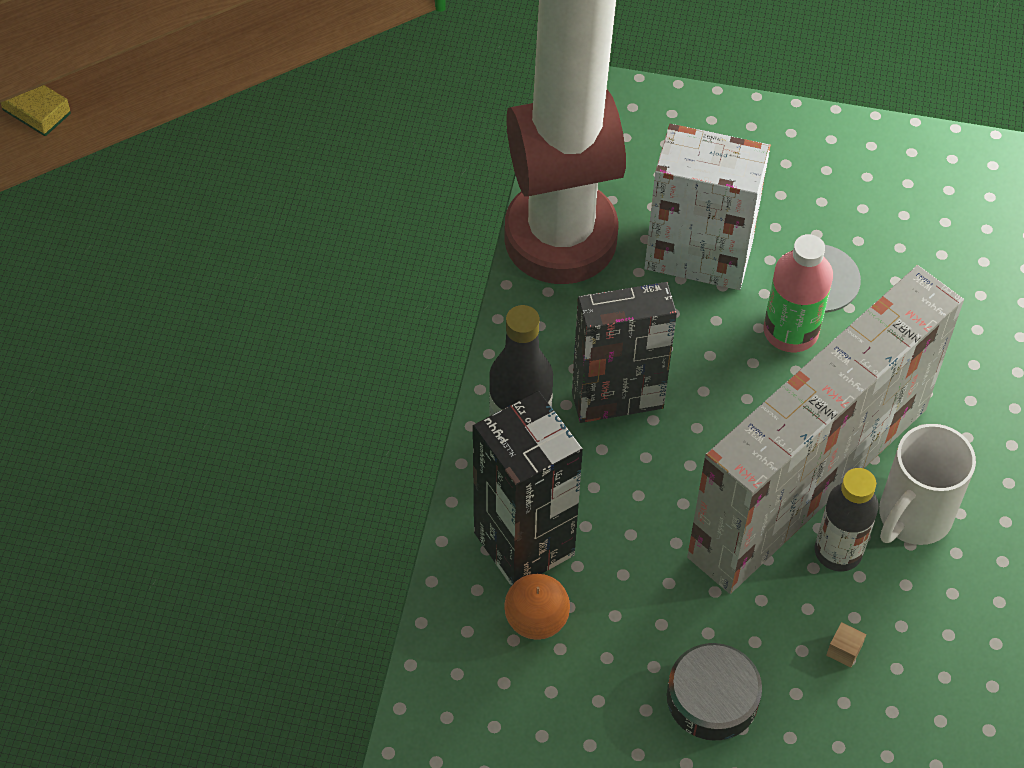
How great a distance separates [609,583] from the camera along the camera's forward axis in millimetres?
1926

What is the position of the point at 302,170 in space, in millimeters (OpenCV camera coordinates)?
(-324, -330, 3113)

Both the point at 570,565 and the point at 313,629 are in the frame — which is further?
the point at 313,629

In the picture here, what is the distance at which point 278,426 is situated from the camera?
2.861 meters

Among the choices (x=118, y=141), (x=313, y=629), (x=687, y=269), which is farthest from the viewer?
(x=118, y=141)

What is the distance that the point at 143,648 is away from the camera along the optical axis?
267.2 centimetres

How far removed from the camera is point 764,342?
2.078 metres

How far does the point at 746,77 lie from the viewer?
3224 mm

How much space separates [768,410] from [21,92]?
155.3cm

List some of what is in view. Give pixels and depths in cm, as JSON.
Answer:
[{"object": "block", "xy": [846, 644], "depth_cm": 186.5}, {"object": "bottle", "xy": [847, 521], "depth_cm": 185.7}]

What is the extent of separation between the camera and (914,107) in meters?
3.193

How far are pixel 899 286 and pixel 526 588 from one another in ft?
1.466

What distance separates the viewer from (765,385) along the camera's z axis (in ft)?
6.724

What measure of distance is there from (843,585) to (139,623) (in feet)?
3.692

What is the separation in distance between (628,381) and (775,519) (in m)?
0.211

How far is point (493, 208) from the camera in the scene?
3076 millimetres

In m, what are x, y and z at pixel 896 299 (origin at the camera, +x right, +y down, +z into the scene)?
(0.357, -0.078, 1.870)

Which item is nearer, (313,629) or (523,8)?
(313,629)
